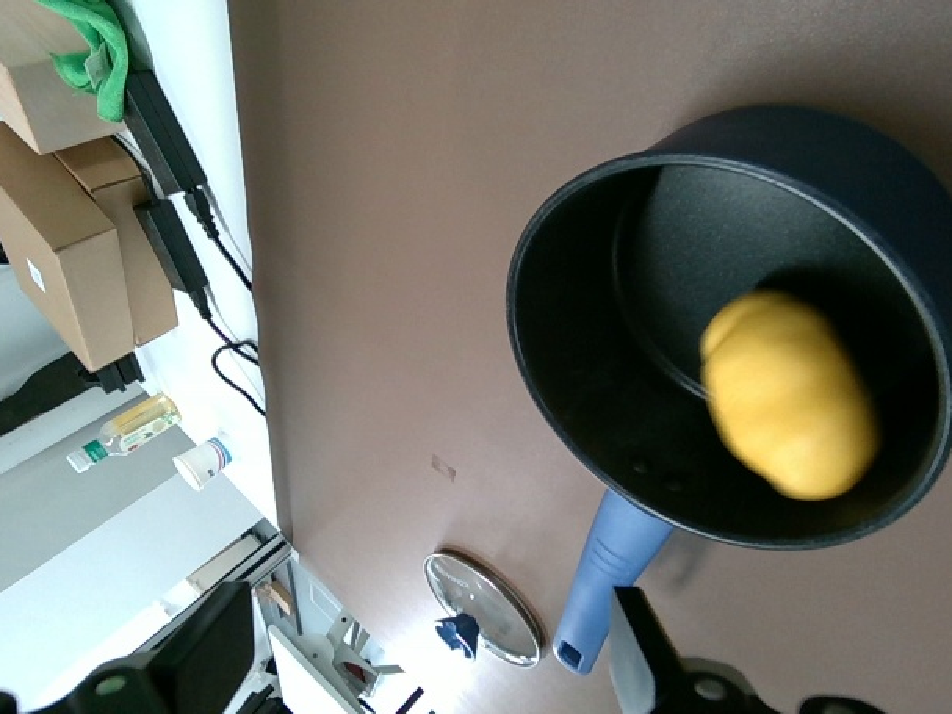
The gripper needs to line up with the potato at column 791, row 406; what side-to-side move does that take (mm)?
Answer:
Taken left-right from the claw, the potato at column 791, row 406 is located 136 mm right.
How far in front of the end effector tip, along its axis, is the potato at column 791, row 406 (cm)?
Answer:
Looking down the gripper's axis, the fingertips are behind the potato at column 791, row 406 by 7.9 cm.
